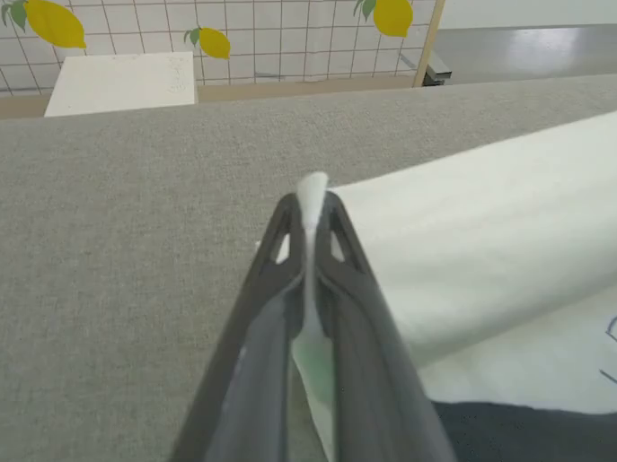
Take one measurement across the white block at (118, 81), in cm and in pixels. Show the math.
Actual size ≈ 22.7 cm
Endpoints: (54, 87), (194, 75)
Size in pixels = √((194 - 54)² + (87 - 75)²) = 141 px
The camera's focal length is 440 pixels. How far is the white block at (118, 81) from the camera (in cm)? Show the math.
Depth = focal length × actual size / size in pixels = 440 × 22.7 / 141 = 70.8 cm
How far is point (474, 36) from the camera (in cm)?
113.5
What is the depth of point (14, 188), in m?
0.266
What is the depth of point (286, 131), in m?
0.315
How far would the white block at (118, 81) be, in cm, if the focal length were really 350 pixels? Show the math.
Depth = focal length × actual size / size in pixels = 350 × 22.7 / 141 = 56.3 cm
